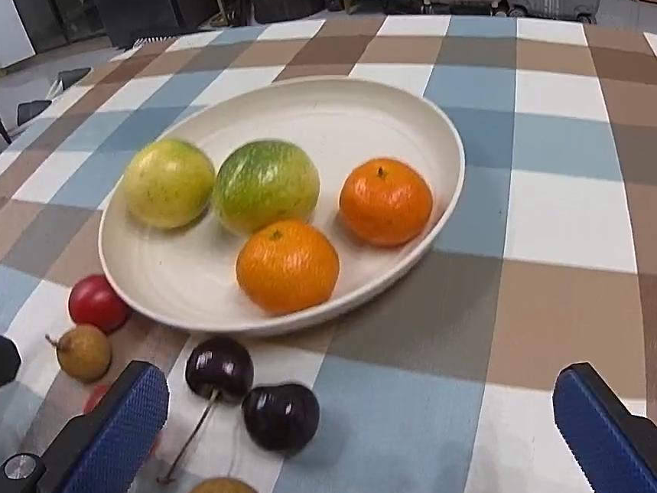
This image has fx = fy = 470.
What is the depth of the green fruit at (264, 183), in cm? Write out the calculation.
Real span ~ 5.6 cm
Opposite edges: (212, 198), (316, 170)
Span in the image = sqrt((316 - 212)**2 + (198 - 170)**2) = 108 px
Depth = focal length * real span / span in the image = 470 * 5.6 / 108 = 24.4 cm
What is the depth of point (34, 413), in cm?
20.5
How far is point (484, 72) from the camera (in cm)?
38.1
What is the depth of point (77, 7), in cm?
225.5
